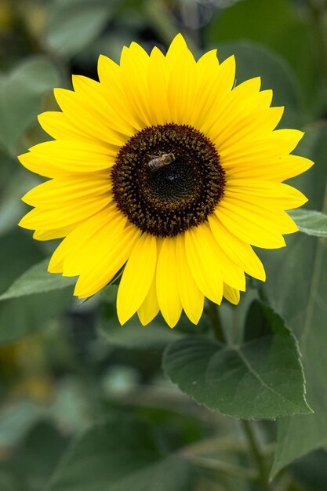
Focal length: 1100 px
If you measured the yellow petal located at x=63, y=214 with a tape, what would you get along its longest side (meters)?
My estimate is 0.042 meters.
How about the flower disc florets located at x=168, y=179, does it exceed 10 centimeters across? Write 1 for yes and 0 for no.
0
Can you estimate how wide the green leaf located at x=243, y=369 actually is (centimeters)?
I'd put it at 6.3 centimeters.
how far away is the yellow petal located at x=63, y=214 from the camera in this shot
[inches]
19.3 inches, roughly.
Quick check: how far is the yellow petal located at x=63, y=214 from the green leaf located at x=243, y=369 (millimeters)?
Roughly 108 millimeters.
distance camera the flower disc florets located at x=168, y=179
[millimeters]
Close to 530 millimeters.
